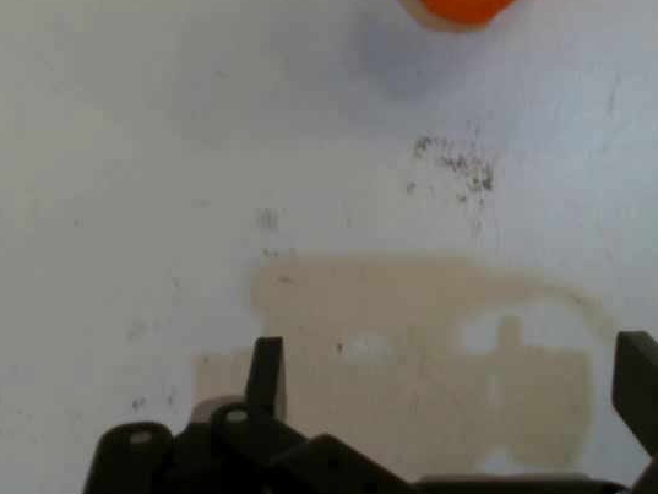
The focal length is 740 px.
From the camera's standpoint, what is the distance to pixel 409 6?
300 mm

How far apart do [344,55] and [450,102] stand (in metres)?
0.048

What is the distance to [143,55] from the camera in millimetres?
319

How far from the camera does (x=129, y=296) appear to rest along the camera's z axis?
32.4 cm

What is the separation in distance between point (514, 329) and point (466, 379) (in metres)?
0.028

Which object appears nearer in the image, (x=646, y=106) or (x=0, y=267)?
(x=646, y=106)

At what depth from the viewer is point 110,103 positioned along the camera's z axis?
0.322 metres

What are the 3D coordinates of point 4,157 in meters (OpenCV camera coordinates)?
(-0.146, -0.040, 0.331)

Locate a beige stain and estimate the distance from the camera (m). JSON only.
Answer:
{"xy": [407, 340], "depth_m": 0.306}

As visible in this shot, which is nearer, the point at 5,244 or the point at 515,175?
the point at 515,175

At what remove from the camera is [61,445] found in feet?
1.091

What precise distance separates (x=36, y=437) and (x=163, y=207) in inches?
4.69

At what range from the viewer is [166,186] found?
0.320 m

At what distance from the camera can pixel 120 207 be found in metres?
0.323

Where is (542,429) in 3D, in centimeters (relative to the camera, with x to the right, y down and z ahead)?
(8.4, 7.2, 29.9)

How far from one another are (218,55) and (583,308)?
0.595ft

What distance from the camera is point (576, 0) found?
0.291 metres
